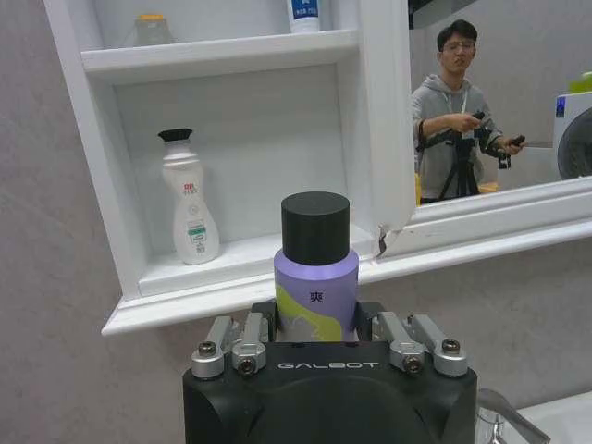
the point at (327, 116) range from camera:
18.6 in.
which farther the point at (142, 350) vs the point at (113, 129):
The point at (142, 350).
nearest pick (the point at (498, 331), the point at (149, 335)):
The point at (149, 335).
